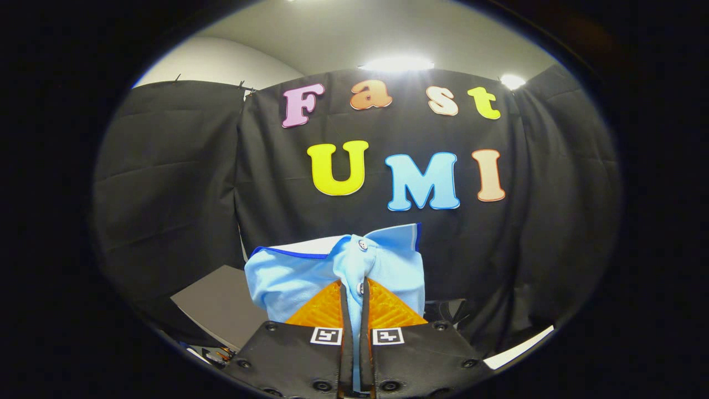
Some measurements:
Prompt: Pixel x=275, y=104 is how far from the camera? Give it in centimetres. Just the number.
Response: 83.5

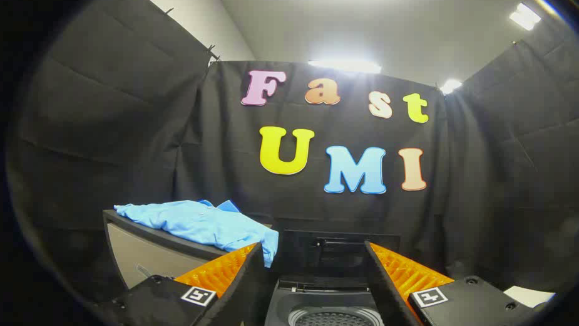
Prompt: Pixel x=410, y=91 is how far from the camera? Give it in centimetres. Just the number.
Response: 114.8

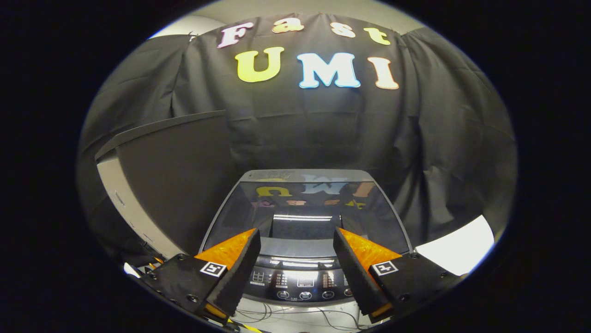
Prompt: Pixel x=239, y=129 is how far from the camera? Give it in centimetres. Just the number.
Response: 81.6

